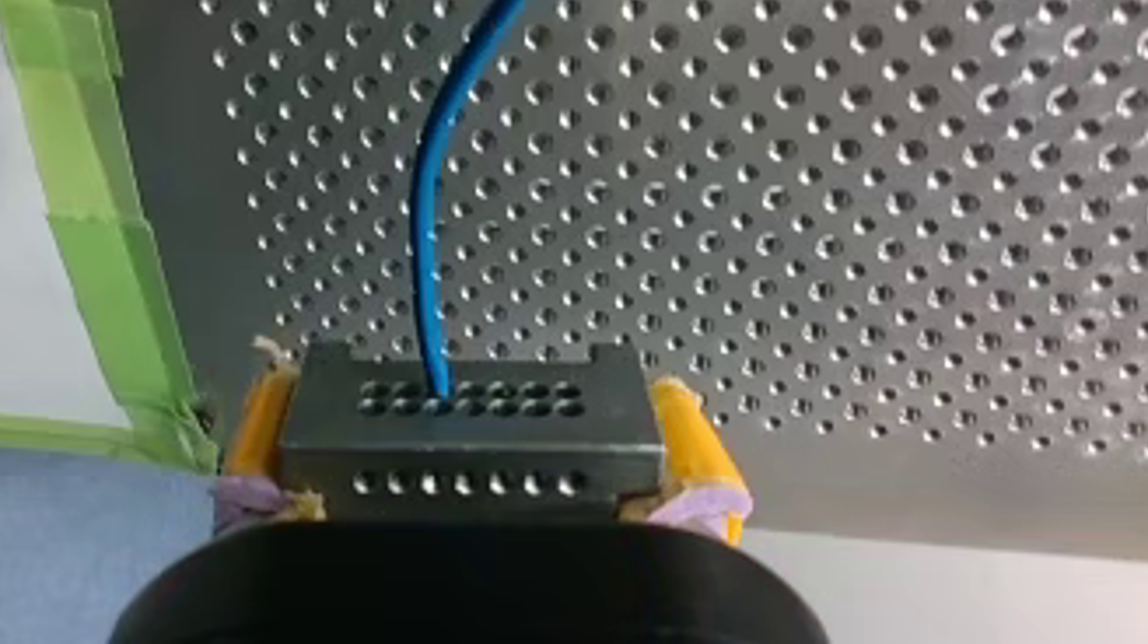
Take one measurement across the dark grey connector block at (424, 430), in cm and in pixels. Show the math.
Real span ~ 4.4 cm
Edges: (282, 429), (660, 434)
Apparent span = sqrt((660 - 282)**2 + (434 - 429)**2) = 378 px
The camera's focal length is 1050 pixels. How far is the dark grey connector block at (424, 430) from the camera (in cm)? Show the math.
Distance from the camera = focal length * real span / apparent span = 1050 * 4.4 / 378 = 12.2 cm
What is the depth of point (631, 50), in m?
0.34
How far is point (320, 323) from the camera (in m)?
0.43
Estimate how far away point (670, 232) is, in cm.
37.7
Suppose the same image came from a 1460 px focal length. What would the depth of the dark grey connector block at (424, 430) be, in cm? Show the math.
Distance from the camera = focal length * real span / apparent span = 1460 * 4.4 / 378 = 17.0 cm
